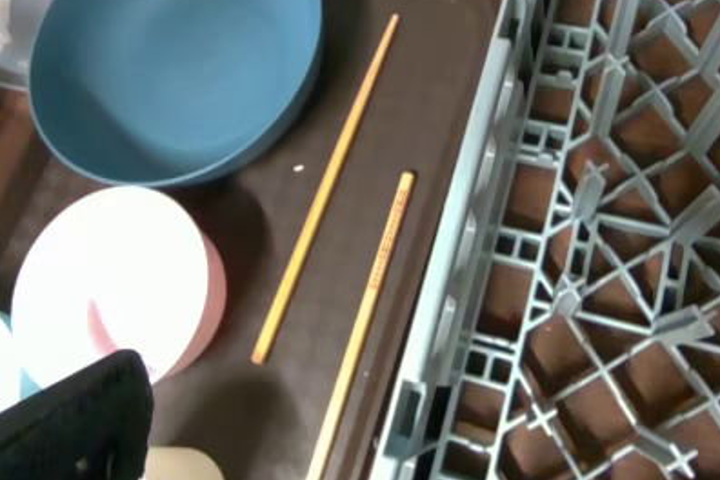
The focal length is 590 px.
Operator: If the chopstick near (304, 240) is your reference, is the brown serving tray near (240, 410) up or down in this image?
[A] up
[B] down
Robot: [B]
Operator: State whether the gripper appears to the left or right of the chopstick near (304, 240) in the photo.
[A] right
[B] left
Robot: [A]
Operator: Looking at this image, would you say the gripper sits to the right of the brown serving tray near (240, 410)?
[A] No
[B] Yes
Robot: [B]
